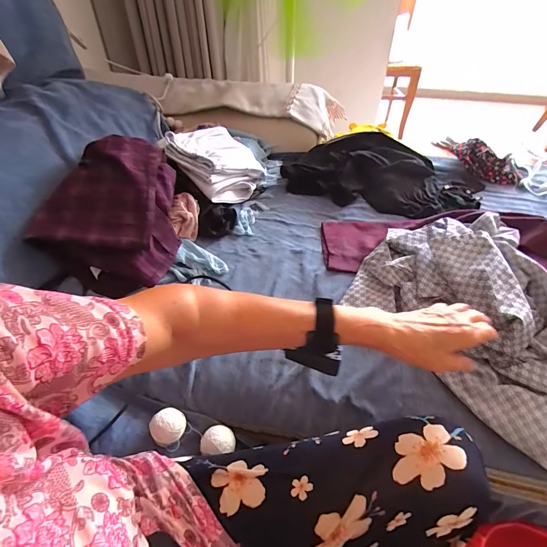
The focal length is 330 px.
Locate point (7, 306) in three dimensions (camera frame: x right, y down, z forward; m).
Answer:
(-0.160, 0.020, 0.197)

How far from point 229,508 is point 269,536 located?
4.7 cm

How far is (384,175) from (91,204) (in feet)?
2.15

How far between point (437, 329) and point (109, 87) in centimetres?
95.0

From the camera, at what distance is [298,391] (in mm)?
469

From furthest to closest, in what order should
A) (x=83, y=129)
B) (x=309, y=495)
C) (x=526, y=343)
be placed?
(x=83, y=129) → (x=526, y=343) → (x=309, y=495)

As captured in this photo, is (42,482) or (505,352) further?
(505,352)

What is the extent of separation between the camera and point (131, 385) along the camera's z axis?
487 mm

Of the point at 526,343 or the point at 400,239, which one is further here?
the point at 400,239

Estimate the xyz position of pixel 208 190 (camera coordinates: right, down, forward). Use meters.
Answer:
(-0.146, -0.185, 0.726)

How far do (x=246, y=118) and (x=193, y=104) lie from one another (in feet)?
0.56

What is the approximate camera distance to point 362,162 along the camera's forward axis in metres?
0.84

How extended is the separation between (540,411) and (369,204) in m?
0.54

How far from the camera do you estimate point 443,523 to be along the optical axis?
314 millimetres

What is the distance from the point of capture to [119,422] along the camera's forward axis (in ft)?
1.50

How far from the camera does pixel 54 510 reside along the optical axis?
0.666 feet

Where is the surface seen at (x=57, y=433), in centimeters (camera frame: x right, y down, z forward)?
(-15.8, 11.8, 23.9)

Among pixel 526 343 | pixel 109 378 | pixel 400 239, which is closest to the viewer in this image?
pixel 109 378

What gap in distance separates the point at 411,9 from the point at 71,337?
2699mm

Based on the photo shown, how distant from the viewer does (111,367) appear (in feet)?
0.85

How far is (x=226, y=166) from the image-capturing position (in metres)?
0.74

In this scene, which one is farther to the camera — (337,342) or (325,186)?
(325,186)

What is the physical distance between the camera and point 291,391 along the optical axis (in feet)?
1.55
